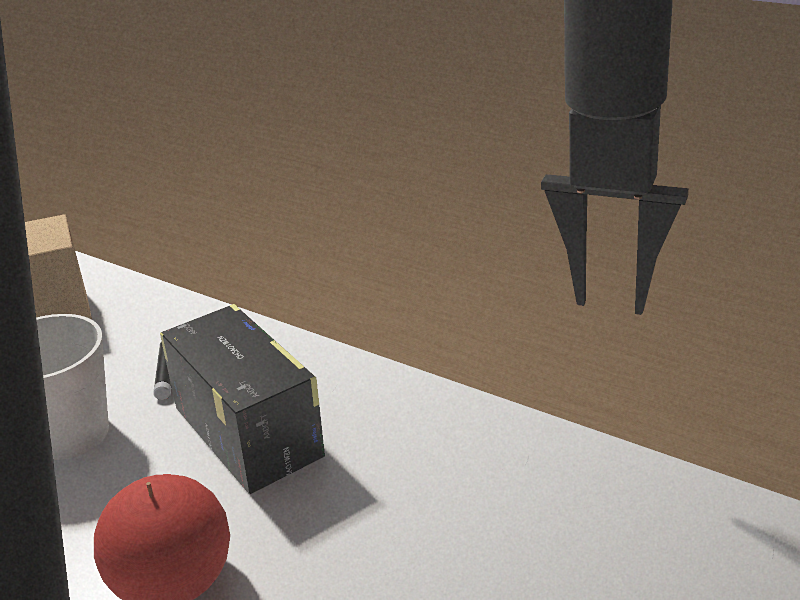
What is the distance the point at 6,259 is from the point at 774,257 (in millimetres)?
2416

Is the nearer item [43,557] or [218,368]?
[43,557]

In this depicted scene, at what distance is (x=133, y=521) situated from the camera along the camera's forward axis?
1.700 feet

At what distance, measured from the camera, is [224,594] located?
561 millimetres

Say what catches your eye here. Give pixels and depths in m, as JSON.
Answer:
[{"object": "box", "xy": [244, 396], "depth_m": 0.607}]

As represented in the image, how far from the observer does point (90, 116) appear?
3465 mm

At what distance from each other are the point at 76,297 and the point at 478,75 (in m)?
3.11

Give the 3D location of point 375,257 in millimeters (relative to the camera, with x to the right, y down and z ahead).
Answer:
(-67, -116, 2464)

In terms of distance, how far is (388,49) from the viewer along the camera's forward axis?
404.3cm

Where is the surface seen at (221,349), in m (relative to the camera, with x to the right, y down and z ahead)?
(-0.130, 0.036, 0.654)

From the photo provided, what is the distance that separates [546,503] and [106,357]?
0.40m

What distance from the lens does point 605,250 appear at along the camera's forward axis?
245.0 cm

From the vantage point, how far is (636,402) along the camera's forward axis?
6.246 feet

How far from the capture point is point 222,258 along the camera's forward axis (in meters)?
2.49

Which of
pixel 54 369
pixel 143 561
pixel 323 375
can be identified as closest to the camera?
pixel 143 561

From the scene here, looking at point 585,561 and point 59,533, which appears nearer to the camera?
point 59,533

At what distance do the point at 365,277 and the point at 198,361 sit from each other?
1.74 m

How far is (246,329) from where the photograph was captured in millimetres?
675
